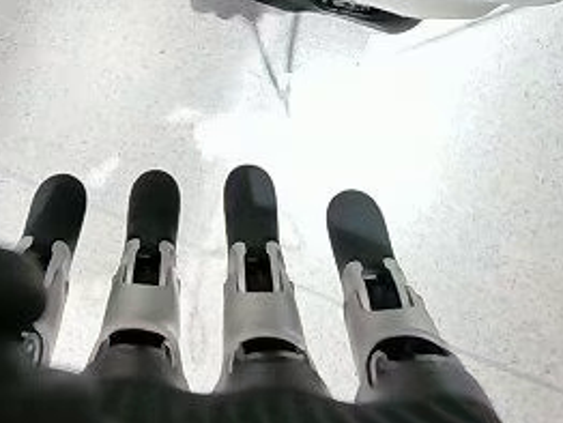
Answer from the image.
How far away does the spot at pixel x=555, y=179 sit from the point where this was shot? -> 60.4 centimetres.
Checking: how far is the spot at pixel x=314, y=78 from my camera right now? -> 58.1 centimetres.
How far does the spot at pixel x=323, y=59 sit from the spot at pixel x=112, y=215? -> 23.5 centimetres.
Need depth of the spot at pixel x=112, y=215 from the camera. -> 61.0 centimetres.
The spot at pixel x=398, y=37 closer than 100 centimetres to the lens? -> Yes.
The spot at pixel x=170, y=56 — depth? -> 57.6 centimetres.
